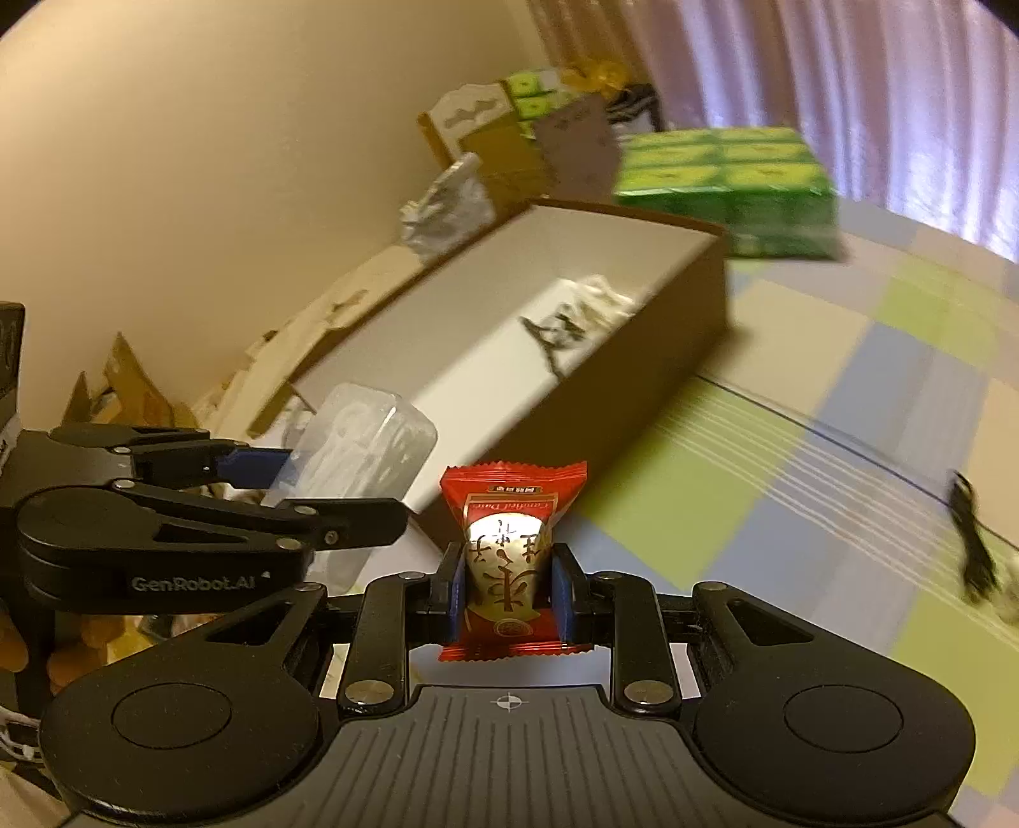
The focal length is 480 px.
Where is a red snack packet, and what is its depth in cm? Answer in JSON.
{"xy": [507, 507], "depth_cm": 11.8}
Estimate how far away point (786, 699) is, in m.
0.050
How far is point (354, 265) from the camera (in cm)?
159.4
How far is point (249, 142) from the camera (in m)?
1.140
